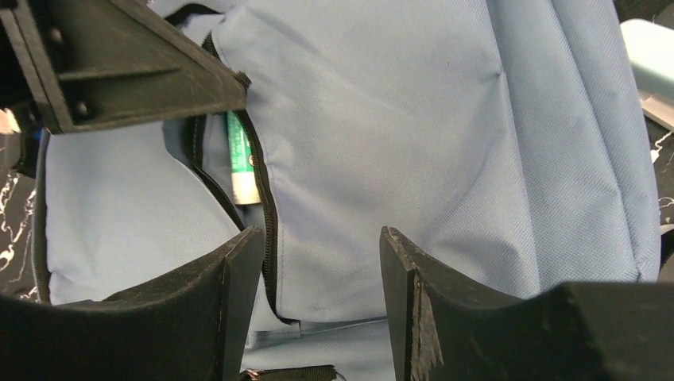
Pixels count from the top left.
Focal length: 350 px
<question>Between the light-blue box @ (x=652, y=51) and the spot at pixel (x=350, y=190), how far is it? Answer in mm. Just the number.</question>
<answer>195</answer>
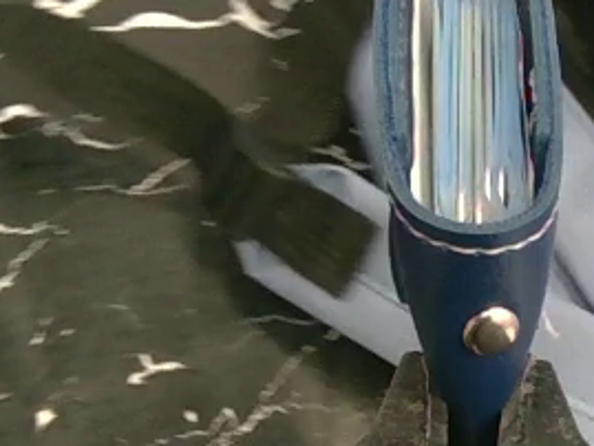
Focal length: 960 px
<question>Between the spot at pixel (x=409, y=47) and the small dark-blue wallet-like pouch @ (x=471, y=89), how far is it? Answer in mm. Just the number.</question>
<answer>8</answer>
